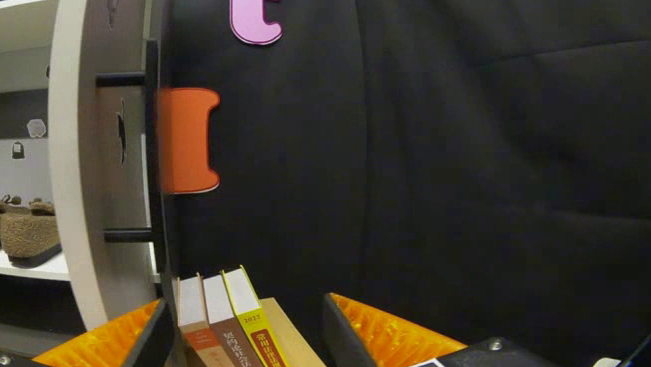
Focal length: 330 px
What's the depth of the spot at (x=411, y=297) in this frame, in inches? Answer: 32.8 in.
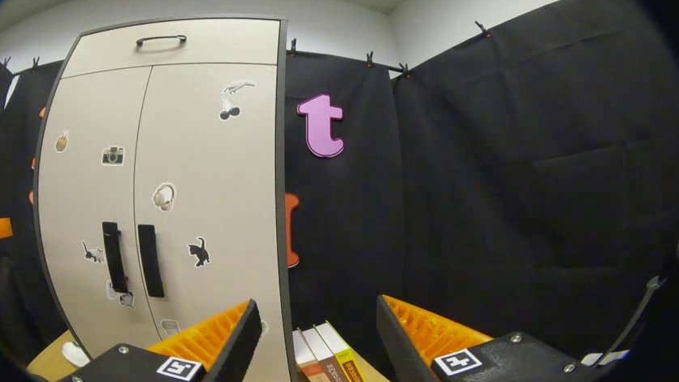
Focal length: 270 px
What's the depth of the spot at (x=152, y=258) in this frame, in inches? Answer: 12.3 in.
